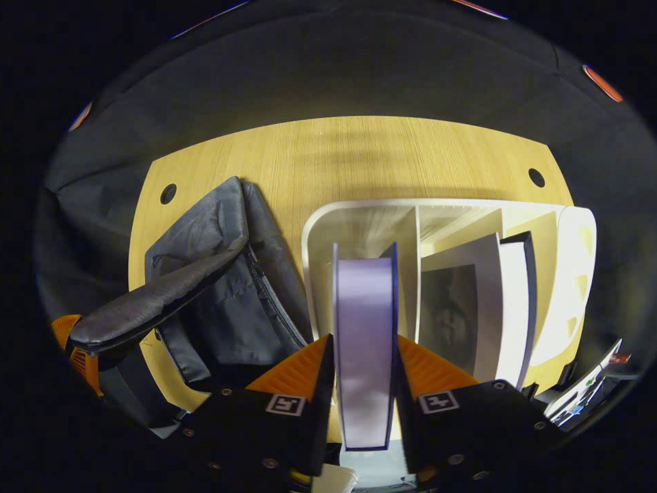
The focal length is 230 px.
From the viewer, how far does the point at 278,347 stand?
309 mm

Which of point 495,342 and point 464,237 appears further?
point 464,237

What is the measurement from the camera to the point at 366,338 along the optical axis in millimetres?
115

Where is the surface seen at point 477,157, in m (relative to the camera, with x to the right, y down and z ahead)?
(0.301, -0.215, 0.345)

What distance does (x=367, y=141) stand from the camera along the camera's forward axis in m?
0.38

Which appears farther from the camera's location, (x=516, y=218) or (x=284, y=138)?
(x=284, y=138)

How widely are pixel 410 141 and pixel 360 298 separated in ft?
1.30

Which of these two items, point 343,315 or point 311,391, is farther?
point 343,315

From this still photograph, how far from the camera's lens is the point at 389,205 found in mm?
157

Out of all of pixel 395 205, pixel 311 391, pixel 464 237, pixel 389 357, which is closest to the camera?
pixel 311 391

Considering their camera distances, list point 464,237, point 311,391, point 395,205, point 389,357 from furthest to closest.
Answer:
point 464,237 → point 395,205 → point 389,357 → point 311,391

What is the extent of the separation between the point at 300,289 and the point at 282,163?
0.28 meters

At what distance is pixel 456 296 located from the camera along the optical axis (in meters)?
0.14

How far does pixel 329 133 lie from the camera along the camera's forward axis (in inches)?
15.66

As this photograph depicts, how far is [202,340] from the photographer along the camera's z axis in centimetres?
31.1

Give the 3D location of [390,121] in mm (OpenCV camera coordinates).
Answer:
(121, -301, 381)

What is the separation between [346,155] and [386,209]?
276mm

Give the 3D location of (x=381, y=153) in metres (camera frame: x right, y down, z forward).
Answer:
(0.096, -0.202, 0.376)

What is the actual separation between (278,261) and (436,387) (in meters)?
0.29

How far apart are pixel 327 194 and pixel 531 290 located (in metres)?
0.34

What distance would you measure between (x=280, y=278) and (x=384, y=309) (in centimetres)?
22.5

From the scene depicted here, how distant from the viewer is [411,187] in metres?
0.35

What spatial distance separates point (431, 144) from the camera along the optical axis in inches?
14.32
